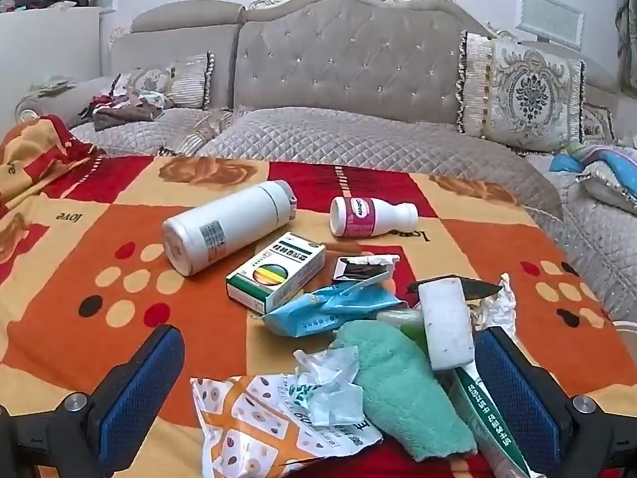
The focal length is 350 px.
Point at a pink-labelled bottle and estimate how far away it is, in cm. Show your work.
Pixel: (369, 216)
Endpoints: (373, 198), (373, 237)
Size in pixels = 237 − 198 = 39 px
True size ≈ 4.8 cm
Distance from the camera = focal length × true size ÷ size in pixels = 350 × 4.8 ÷ 39 = 43.1 cm
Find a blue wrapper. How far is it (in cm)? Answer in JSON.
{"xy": [329, 312], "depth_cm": 26.9}
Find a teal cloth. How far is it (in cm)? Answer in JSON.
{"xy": [406, 389], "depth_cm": 20.5}
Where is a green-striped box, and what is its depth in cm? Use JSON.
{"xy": [276, 278], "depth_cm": 32.3}
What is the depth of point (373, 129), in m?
1.31
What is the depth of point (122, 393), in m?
0.07
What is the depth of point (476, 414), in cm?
20.3
